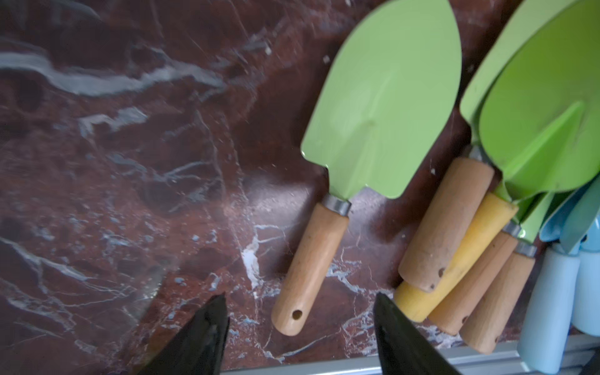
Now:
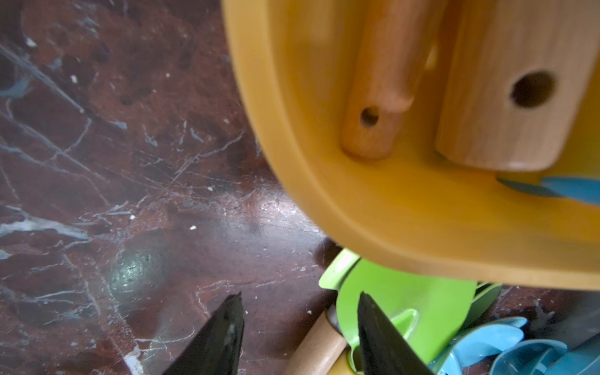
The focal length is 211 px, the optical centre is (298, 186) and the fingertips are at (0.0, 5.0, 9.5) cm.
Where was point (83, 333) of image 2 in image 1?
[205, 221]
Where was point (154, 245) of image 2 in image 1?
[286, 89]
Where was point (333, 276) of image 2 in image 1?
[473, 98]
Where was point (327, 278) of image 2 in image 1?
[467, 104]
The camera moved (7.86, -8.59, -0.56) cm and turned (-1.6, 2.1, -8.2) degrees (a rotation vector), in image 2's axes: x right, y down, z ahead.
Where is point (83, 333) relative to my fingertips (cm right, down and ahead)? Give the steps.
Same point in image 1: (205, 221)
Lens distortion: small
Without the rotation = (205, 221) rotated by (1.6, -2.1, 8.2) degrees = (192, 201)
Parallax in y = 201 - 333 = -132 px
Pixels from centre = 201 - 186 = 15 px
Depth = (focal length * move down - pixels from centre * move ahead) / parallax = (211 * (-8.59) - 15 * (-0.56)) / (-132) = (-1812.49 - (-8.4)) / (-132) = -1804.09 / (-132) = 13.7 cm
Right of the camera ≈ -14.1 cm
Down from the camera ≈ 9.1 cm
From the fingertips = (right, down, depth) - fingertips = (-14.1, 9.1, 13.7) - (0.0, 5.0, 9.5) = (-14.1, 4.1, 4.2) cm
Between the fingers? no
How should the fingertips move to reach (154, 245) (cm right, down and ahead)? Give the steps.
Same point in image 1: (286, 89)
Lens distortion: small
Without the rotation = (286, 89) rotated by (1.6, -2.1, 8.2) degrees = (293, 80)
Parallax in y = 80 - 245 = -165 px
Pixels from centre = 80 - 186 = -106 px
Depth = (focal length * move down - pixels from centre * move ahead) / parallax = (211 * (-8.59) - (-106) * (-0.56)) / (-165) = (-1812.49 - 59.36) / (-165) = -1871.85 / (-165) = 11.3 cm
Right of the camera ≈ -7.7 cm
Down from the camera ≈ 3.0 cm
From the fingertips = (right, down, depth) - fingertips = (-7.7, 3.0, 11.3) - (0.0, 5.0, 9.5) = (-7.7, -2.0, 1.8) cm
Between the fingers? no
